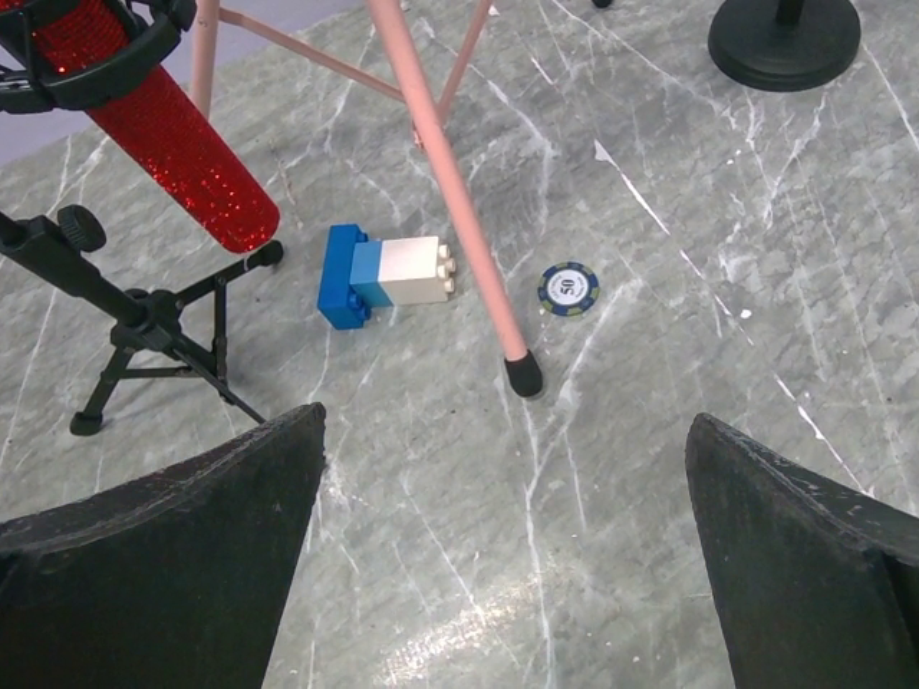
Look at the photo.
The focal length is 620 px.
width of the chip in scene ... 38 mm.
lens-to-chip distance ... 407 mm.
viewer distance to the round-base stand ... 456 mm.
